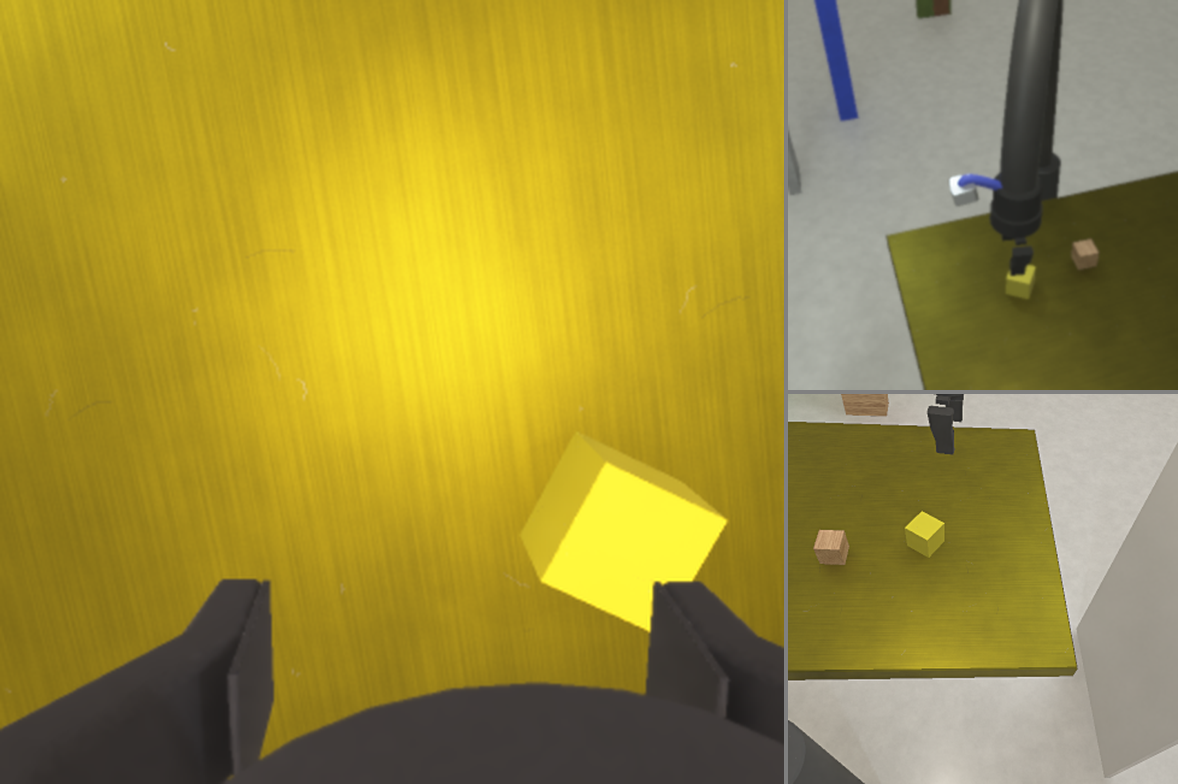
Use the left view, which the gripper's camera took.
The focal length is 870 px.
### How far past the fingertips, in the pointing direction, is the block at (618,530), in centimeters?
11.1 cm

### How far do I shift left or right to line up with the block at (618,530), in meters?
Right by 0.054 m

